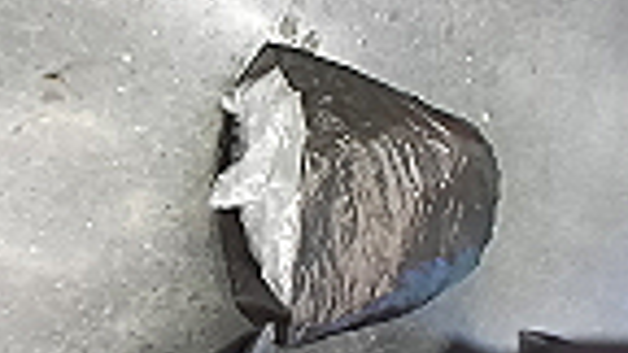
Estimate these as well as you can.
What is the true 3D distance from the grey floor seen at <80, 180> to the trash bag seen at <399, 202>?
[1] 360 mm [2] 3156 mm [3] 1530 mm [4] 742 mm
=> [1]
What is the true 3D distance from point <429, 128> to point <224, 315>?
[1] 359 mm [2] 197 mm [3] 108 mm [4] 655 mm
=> [1]
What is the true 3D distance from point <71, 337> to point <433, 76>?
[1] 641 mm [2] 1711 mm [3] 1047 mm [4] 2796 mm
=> [1]
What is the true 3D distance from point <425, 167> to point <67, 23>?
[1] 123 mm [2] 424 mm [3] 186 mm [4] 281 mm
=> [2]
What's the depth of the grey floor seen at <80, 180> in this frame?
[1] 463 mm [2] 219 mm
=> [1]
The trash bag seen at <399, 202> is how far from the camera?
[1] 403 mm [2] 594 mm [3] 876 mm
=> [1]
